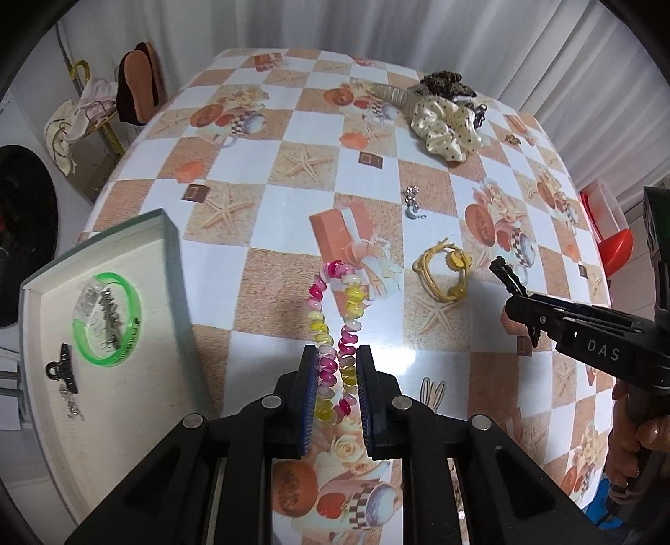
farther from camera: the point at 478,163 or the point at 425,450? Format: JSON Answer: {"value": "point at 478,163"}
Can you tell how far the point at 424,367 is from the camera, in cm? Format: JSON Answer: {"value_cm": 18.7}
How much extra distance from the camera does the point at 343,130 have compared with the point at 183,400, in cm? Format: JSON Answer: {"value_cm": 11.1}
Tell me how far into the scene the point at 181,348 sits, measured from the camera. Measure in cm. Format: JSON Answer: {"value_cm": 15.0}
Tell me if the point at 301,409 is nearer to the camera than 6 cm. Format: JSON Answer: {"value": false}
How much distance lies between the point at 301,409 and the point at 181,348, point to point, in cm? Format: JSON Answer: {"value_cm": 11.9}
